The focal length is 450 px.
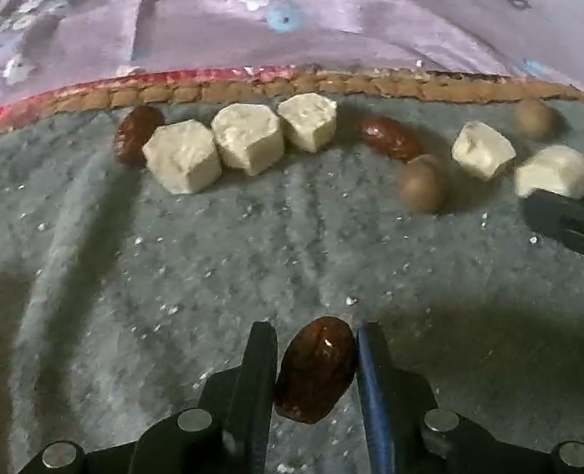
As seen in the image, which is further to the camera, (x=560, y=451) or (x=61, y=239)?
(x=61, y=239)

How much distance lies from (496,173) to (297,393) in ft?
0.44

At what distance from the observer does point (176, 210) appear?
17.5cm

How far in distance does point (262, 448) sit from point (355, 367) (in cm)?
4.3

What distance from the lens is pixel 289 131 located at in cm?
18.5

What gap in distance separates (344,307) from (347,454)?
5.2 centimetres

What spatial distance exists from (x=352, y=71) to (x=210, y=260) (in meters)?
0.12

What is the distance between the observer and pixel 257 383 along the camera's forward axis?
9.3cm

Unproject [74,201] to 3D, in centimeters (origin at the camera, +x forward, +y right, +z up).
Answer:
(17.1, -9.1, 1.4)

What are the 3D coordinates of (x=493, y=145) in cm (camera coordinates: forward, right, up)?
(18.4, 9.1, 4.1)

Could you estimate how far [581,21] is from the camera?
29.6cm

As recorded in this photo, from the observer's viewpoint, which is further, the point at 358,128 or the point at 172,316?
the point at 358,128

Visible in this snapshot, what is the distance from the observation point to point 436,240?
173mm

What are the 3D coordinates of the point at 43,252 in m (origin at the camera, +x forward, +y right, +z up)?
(0.160, -0.101, -0.006)

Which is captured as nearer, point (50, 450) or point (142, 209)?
point (50, 450)

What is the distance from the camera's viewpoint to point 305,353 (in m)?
0.12

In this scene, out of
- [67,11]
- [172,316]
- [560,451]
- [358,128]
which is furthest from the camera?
[67,11]

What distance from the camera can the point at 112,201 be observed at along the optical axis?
6.80 inches

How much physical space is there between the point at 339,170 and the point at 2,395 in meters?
0.16

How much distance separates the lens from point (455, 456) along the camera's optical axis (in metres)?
0.07

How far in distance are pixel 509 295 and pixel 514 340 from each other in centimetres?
1.9

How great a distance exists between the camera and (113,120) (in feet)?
0.64

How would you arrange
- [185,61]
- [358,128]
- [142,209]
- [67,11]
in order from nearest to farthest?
1. [142,209]
2. [358,128]
3. [185,61]
4. [67,11]
